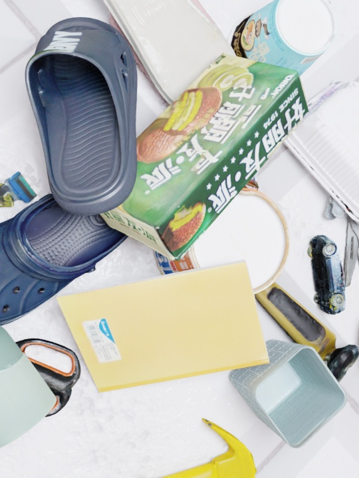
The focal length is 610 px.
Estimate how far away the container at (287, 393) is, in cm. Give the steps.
Endpoints: (266, 341), (332, 418)
True span ≈ 12.2 cm
Span in the image = √((332 - 266)² + (418 - 341)²) = 101 px
Depth = focal length · true span / span in the image = 610 · 12.2 / 101 = 73.7 cm
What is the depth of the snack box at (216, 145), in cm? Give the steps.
Endpoints: (279, 66), (127, 235)
True span ≈ 24.6 cm
Span in the image = √((279 - 127)² + (235 - 66)²) = 227 px
Depth = focal length · true span / span in the image = 610 · 24.6 / 227 = 66.1 cm
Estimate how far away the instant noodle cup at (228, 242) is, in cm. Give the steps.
Endpoints: (162, 273), (267, 195)
True span ≈ 15.4 cm
Span in the image = √((267 - 162)² + (273 - 195)²) = 131 px
Depth = focal length · true span / span in the image = 610 · 15.4 / 131 = 71.7 cm
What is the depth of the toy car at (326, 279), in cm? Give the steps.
Endpoints: (322, 235), (332, 314)
True span ≈ 10.4 cm
Span in the image = √((332 - 322)² + (314 - 235)²) = 80 px
Depth = focal length · true span / span in the image = 610 · 10.4 / 80 = 79.3 cm
